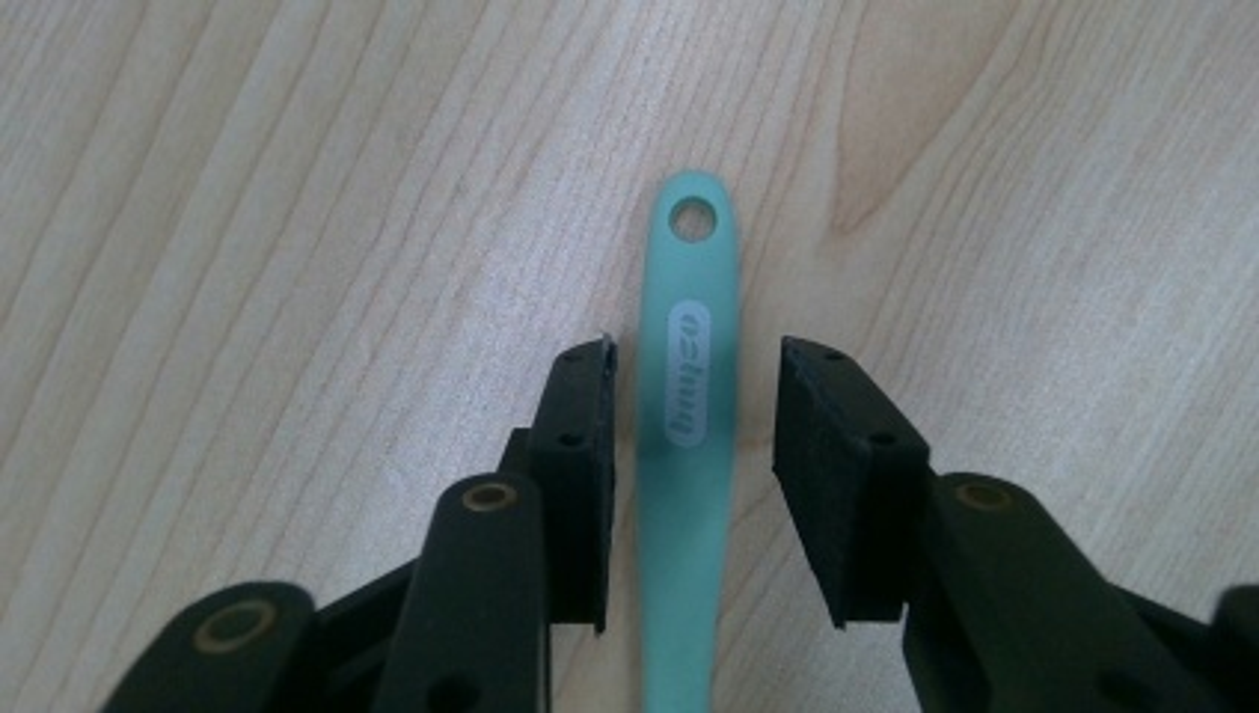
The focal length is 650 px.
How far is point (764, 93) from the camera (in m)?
0.11
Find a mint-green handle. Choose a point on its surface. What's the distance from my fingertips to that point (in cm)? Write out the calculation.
Where the fingertips would meet: at (684, 399), depth ≈ 11.4 cm
Mint-green handle: at (687, 322), depth ≈ 10.9 cm
Forward = object depth - fingertip depth = 10.9 - 11.4 = -0.5 cm
Right of the fingertips ≈ 0.0 cm
Down from the fingertips ≈ -1.3 cm
Total distance = √(forward² + right² + down²) = √((-0.5)² + 0.0² + (-1.3)²) = 1.4 cm
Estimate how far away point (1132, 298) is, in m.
0.12
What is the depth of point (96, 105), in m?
0.12
